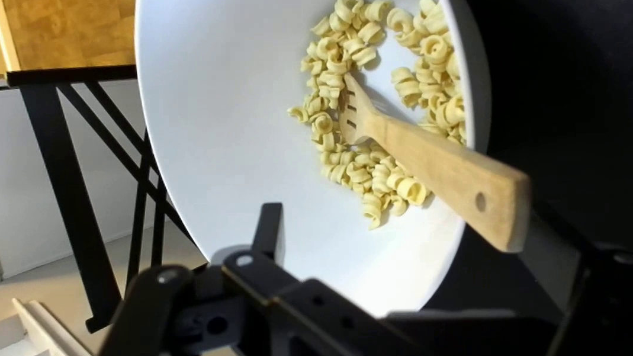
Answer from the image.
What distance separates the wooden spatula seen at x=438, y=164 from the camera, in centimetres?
about 19 cm

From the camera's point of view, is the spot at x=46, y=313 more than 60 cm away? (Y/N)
Y

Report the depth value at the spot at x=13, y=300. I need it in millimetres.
about 1312 mm

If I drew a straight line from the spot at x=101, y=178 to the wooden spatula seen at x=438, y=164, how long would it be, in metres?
about 1.56 m

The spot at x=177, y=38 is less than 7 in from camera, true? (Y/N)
N

